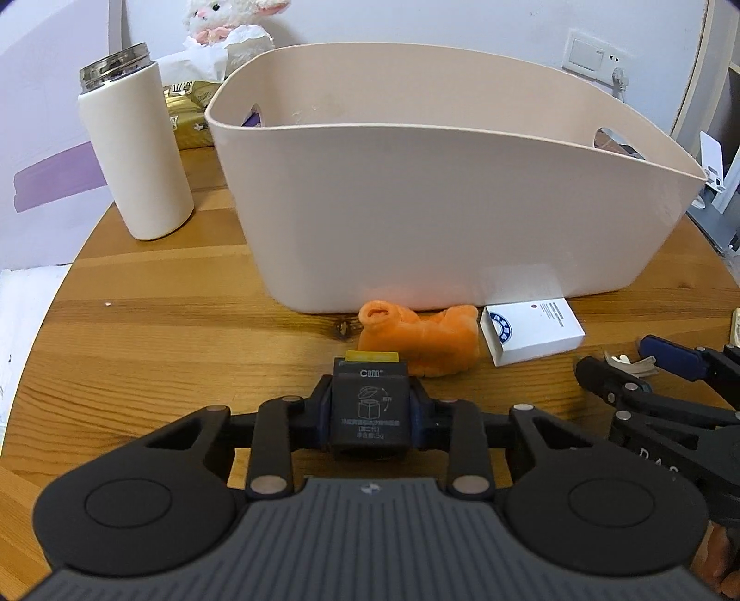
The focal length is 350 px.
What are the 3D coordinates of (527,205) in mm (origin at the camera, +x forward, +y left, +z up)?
(126, -63, 39)

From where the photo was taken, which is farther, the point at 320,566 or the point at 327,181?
the point at 327,181

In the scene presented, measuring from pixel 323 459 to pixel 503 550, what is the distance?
114mm

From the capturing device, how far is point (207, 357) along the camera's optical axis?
0.18 m

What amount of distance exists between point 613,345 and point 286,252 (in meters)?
0.21

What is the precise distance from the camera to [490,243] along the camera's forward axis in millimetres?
144

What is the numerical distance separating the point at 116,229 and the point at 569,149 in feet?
1.12

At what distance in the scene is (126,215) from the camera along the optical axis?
0.709 ft

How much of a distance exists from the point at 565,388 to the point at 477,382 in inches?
2.16

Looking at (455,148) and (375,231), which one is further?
(375,231)

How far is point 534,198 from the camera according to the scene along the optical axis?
4.84 inches

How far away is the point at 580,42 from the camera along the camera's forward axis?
0.41m

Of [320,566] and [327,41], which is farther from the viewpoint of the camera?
[327,41]

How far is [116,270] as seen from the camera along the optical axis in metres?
0.22

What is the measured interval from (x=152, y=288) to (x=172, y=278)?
1.7 cm

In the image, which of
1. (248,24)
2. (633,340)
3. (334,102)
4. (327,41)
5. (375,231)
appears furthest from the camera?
(327,41)

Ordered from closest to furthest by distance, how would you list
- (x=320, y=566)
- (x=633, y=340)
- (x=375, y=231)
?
(x=320, y=566) < (x=375, y=231) < (x=633, y=340)

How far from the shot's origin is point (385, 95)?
257 mm

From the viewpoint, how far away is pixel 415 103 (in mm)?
266

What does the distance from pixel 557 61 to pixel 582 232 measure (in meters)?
0.56

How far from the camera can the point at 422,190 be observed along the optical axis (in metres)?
0.12

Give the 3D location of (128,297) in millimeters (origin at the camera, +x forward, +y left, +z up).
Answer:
(200, 171, 3)

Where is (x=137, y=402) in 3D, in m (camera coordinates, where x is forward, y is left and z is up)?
(0.154, 0.131, -0.056)
